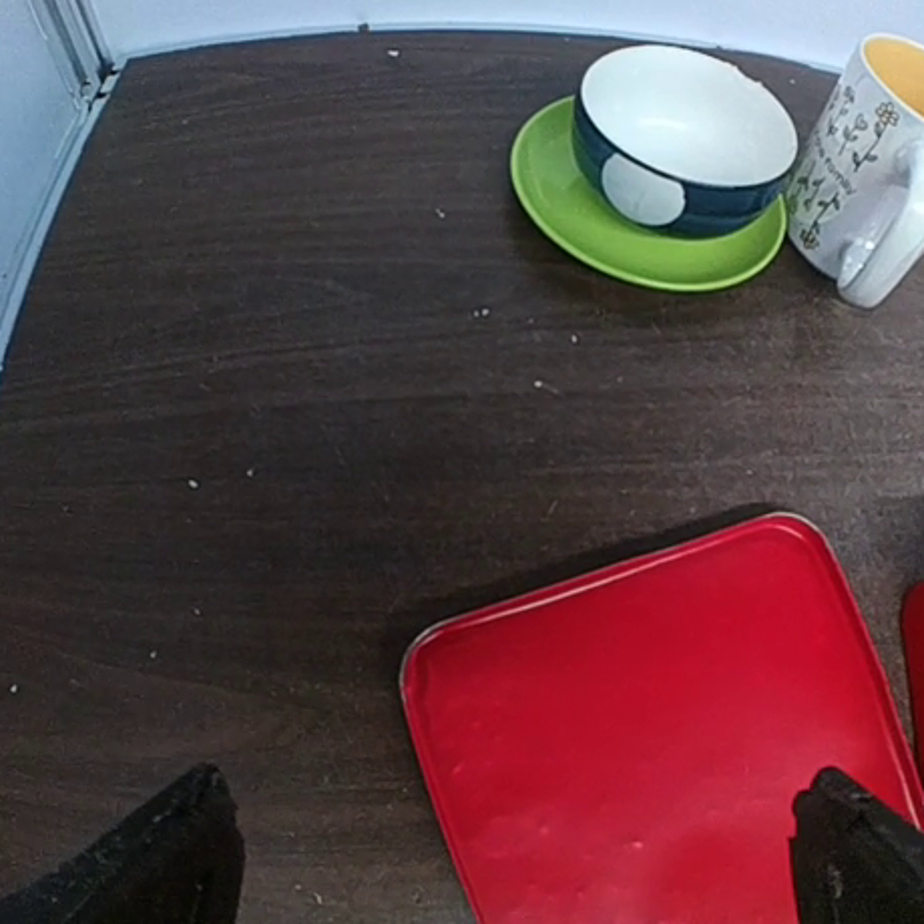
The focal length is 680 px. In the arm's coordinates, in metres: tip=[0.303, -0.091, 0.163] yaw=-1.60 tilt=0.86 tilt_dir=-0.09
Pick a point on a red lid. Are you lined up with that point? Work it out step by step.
Red lid: pixel (653, 748)
Going straight down, the gripper lands at: (484, 781)
Gap right in the picture: about 0.065 m
Gap up in the picture: about 0.012 m
Picture right, in the arm's axes = (cos(yaw), sin(yaw)) = (cos(-1.60), sin(-1.60)) = (-0.029, -1.000)
Picture up, in the arm's axes = (-sin(yaw), cos(yaw)) = (1.000, -0.029)
Move = gap right * picture right + gap up * picture up = 0.065 * (-0.029, -1.000) + 0.012 * (1.000, -0.029) = (0.010, -0.065) m
New position = tip + move = (0.303, -0.091) + (0.010, -0.065) = (0.313, -0.156) m
Distance to move = sqrt(0.010^2 + (-0.065)^2) = 0.066 m
Lined up (within 0.02 m)? 0.066 >= 0.02, so no
